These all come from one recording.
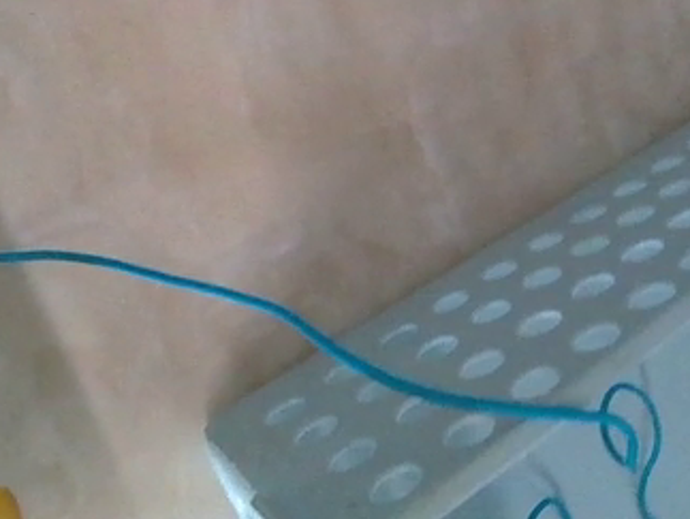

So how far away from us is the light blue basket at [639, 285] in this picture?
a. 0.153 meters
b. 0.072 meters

a

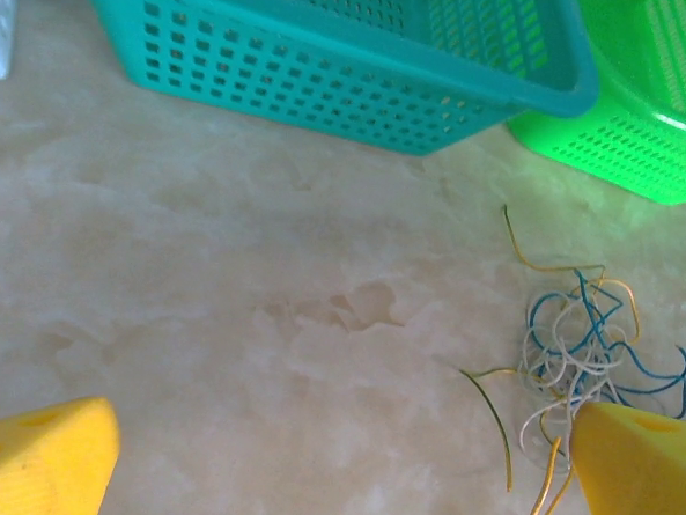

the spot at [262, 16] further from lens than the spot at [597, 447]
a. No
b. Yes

b

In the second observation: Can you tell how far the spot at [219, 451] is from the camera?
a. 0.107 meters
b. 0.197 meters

b

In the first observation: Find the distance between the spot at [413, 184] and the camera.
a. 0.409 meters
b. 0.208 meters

b

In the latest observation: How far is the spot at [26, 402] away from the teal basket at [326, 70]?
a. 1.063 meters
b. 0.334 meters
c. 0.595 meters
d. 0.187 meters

d

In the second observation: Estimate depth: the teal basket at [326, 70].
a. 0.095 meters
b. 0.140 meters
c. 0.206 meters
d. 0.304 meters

c

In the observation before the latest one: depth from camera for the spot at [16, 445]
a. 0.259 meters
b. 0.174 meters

b

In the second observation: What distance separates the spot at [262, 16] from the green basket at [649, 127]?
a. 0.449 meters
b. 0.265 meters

b

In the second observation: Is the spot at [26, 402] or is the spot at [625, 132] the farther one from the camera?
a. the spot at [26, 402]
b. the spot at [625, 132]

b

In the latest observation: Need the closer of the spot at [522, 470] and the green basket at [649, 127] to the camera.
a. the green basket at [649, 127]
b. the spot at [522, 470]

b

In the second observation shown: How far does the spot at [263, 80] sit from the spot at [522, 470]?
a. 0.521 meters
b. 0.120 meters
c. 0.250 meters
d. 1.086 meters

c

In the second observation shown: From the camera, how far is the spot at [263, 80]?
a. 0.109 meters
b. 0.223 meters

b

